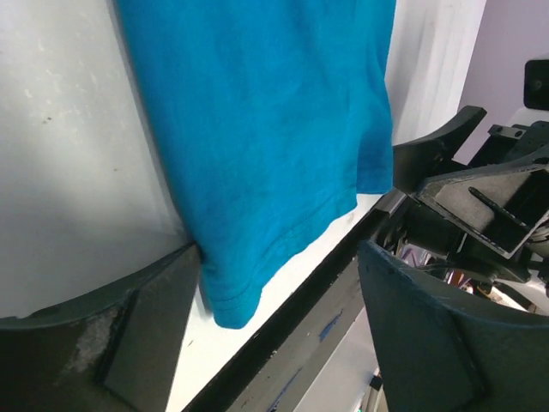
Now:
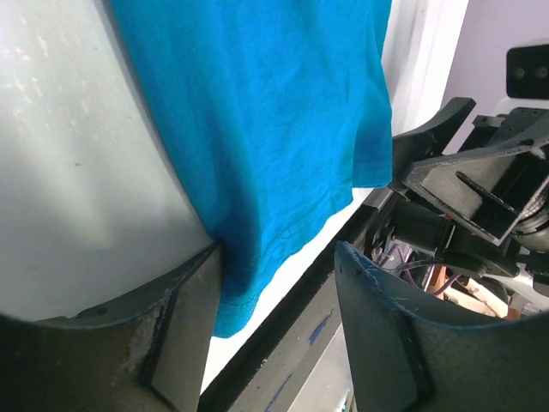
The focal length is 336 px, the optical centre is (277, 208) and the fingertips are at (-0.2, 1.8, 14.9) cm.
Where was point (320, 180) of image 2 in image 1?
[323, 185]
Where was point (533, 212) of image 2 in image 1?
[545, 220]
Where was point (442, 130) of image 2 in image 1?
[452, 137]
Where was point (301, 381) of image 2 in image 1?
[312, 376]
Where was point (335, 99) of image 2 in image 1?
[336, 111]
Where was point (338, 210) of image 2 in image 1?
[342, 214]
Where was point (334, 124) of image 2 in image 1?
[336, 134]
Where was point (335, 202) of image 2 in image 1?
[339, 206]
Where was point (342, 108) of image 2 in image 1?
[344, 119]
